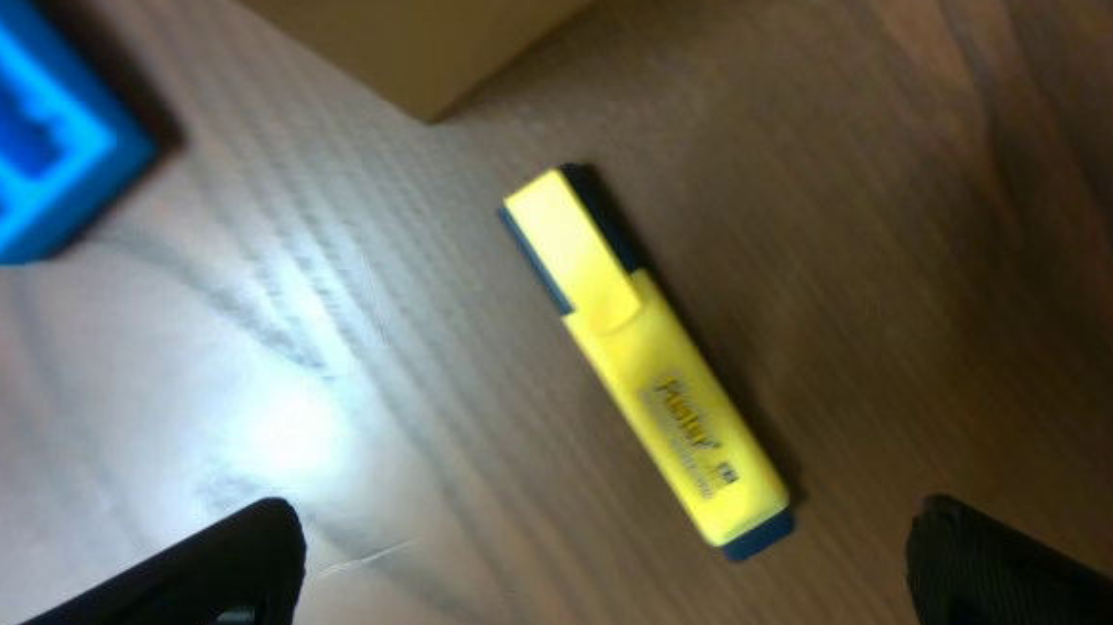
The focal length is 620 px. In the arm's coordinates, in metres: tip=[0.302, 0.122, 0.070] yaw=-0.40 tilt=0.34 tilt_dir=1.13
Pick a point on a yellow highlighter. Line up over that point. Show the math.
Yellow highlighter: pixel (620, 322)
Where the gripper would land: (598, 416)
Error right in the picture ≈ 0.006 m
Error up in the picture ≈ 0.029 m
Picture right, in the arm's axes = (cos(yaw), sin(yaw)) = (cos(-0.40), sin(-0.40)) = (0.921, -0.389)
Picture up, in the arm's axes = (-sin(yaw), cos(yaw)) = (0.389, 0.921)
Move = error right × picture right + error up × picture up = 0.006 × (0.921, -0.389) + 0.029 × (0.389, 0.921) = (0.017, 0.024) m
Target = tip + move = (0.302, 0.122) + (0.017, 0.024) = (0.319, 0.146) m
Length of the move = √(0.017² + 0.024²) = 0.029 m
Lined up already (within 0.02 m)? 0.029 ≥ 0.02, so no
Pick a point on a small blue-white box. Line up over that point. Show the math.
Small blue-white box: pixel (73, 144)
Where the gripper would land: (598, 416)
Error right in the picture ≈ -0.135 m
Error up in the picture ≈ 0.074 m
Picture right, in the arm's axes = (cos(yaw), sin(yaw)) = (cos(-0.40), sin(-0.40)) = (0.921, -0.389)
Picture up, in the arm's axes = (-sin(yaw), cos(yaw)) = (0.389, 0.921)
Move = error right × picture right + error up × picture up = -0.135 × (0.921, -0.389) + 0.074 × (0.389, 0.921) = (-0.096, 0.121) m
Target = tip + move = (0.302, 0.122) + (-0.096, 0.121) = (0.206, 0.243) m
Length of the move = √((-0.096)² + 0.121²) = 0.154 m
Lined up already (within 0.02 m)? 0.154 ≥ 0.02, so no
